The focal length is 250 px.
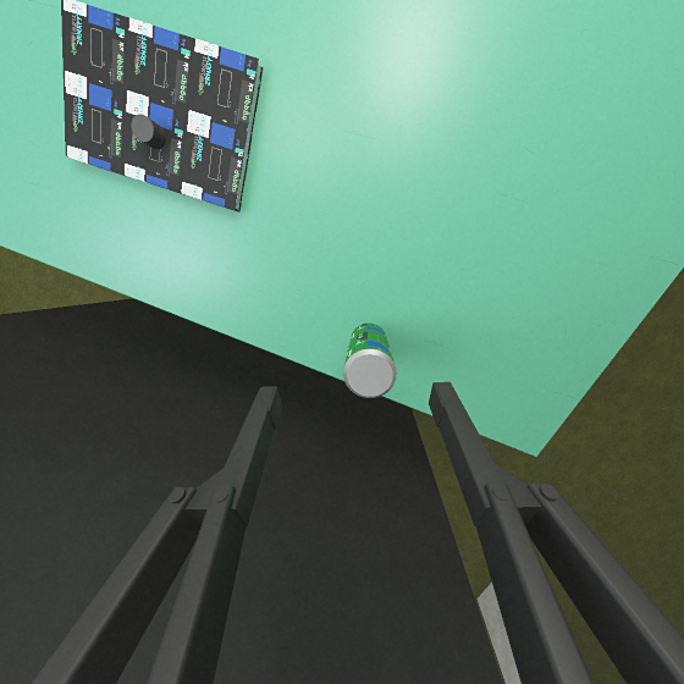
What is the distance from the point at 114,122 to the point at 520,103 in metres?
0.488

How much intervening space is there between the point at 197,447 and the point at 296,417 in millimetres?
254

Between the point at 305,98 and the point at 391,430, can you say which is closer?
the point at 305,98

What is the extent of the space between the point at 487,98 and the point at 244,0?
29.4cm

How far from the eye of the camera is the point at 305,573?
1.207 ft

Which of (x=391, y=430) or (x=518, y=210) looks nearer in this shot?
(x=518, y=210)

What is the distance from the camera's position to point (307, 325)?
0.375 m

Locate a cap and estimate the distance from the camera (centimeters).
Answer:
[148,131], 29.3 centimeters

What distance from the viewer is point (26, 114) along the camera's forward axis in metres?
0.330

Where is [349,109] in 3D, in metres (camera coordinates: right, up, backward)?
(0.009, 0.278, -0.297)

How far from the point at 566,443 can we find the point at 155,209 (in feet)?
5.590

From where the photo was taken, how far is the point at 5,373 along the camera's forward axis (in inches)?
19.10

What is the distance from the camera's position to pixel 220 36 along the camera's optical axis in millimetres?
289

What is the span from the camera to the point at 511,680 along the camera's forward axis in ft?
3.884

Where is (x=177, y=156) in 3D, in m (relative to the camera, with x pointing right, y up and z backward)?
(-0.208, 0.235, -0.315)

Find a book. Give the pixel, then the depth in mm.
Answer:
(163,88), 296 mm

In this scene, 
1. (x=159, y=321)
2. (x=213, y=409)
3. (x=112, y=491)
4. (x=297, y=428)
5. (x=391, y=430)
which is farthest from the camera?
(x=159, y=321)

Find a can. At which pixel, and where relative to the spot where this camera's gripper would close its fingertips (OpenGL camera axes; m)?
(369, 362), offset (0.020, 0.008, -0.111)

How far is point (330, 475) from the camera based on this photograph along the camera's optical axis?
0.548 m

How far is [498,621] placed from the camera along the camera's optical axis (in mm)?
1340
